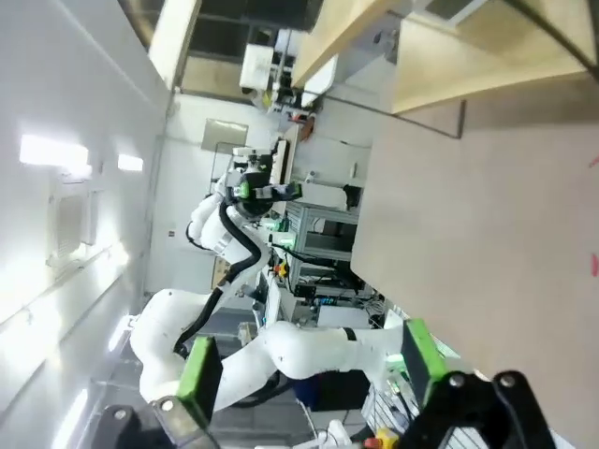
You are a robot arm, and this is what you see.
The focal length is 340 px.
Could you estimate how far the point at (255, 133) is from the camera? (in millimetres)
4321

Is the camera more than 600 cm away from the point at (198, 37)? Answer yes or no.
No

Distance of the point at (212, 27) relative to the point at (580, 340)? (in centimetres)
483

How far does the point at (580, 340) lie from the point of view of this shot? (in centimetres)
28

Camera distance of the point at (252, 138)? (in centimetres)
433

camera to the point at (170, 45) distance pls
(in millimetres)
3570

